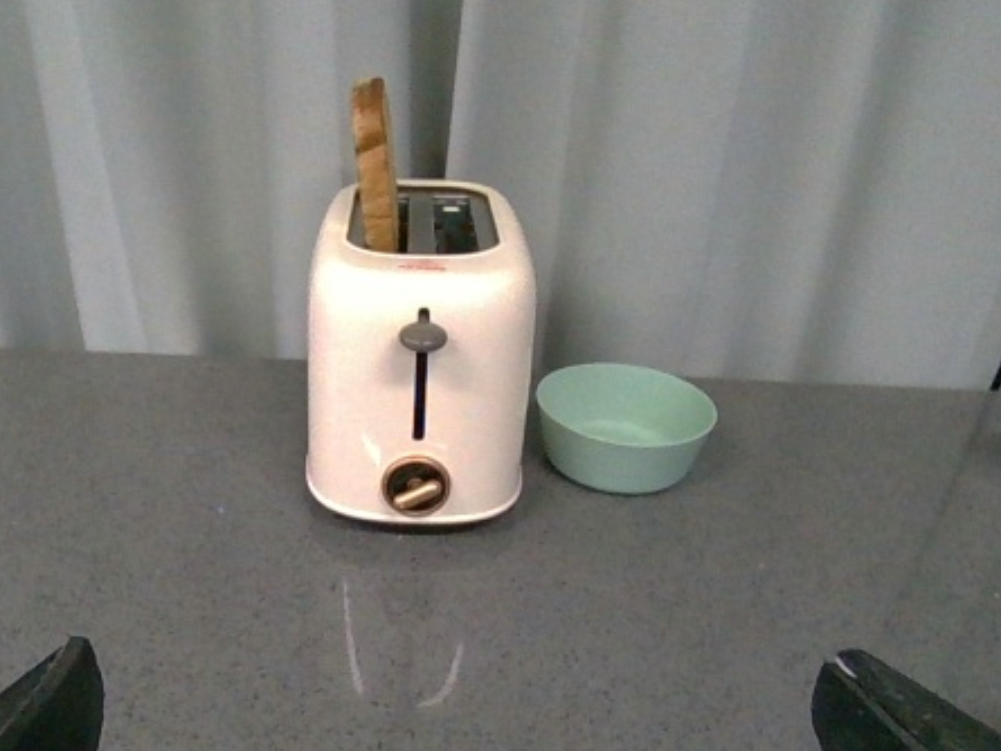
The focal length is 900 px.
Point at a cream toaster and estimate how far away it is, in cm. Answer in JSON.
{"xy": [419, 333], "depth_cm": 45.8}
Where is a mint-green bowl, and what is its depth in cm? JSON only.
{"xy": [637, 408], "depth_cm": 66.2}
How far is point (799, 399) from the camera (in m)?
0.735
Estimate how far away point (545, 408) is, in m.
0.601
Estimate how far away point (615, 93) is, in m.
0.643
